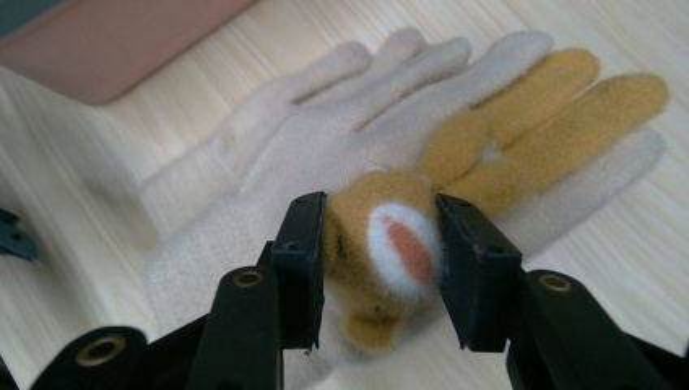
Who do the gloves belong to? I can't tell from the photo who owns them.
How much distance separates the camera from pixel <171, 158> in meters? 0.218 m
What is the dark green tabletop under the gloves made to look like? The tabletop is pale, like light wood.
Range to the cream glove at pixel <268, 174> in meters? 0.107 m
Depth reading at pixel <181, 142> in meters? 0.220 m
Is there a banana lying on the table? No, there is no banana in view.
